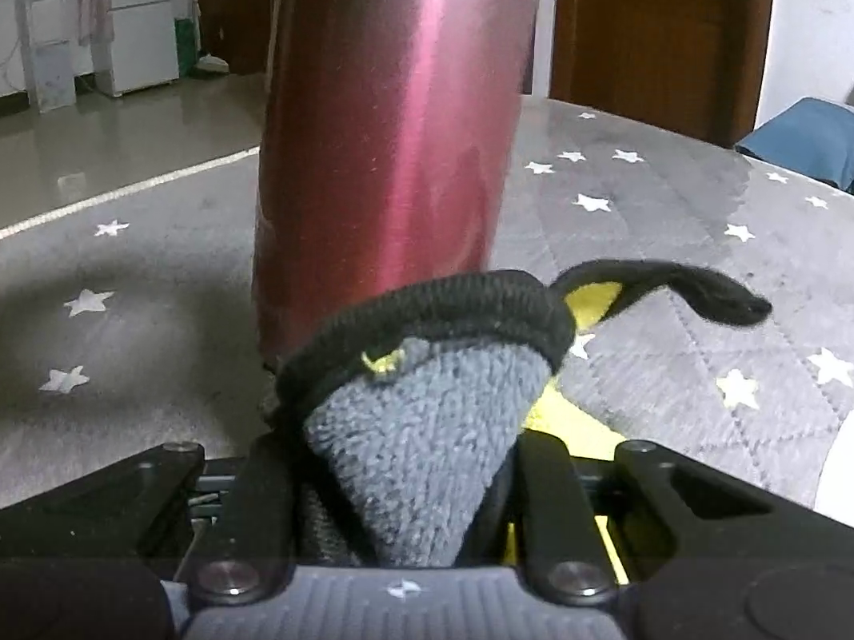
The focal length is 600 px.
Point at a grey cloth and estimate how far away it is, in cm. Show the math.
Position in the image: (413, 441)
Edges: (331, 393), (493, 475)
Size in the image = √((493 - 331)² + (475 - 393)²) = 182 px
Physical size ≈ 2.6 cm
Depth = focal length × physical size / size in the image = 600 × 2.6 / 182 = 8.6 cm
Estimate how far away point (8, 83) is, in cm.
295.6
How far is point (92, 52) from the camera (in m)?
3.271
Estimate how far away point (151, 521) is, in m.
0.066
